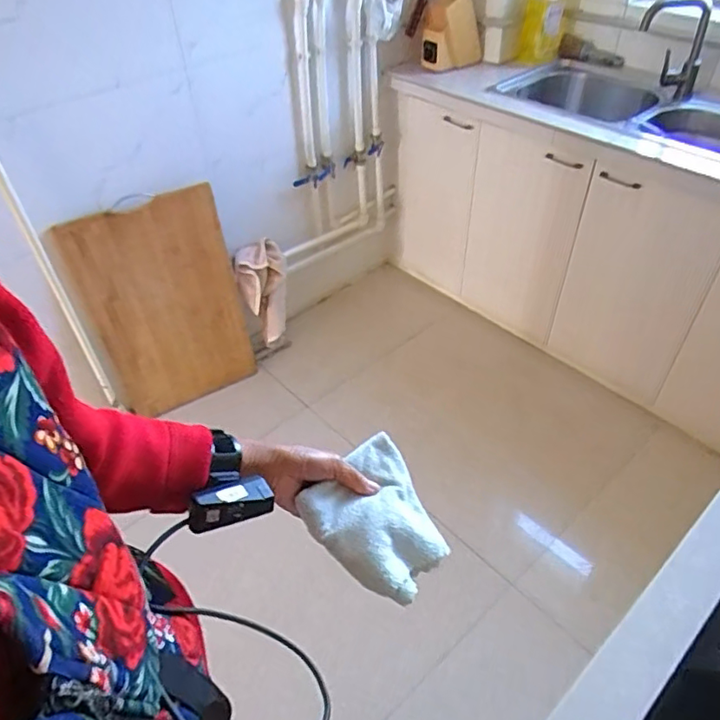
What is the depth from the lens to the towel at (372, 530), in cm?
58.4
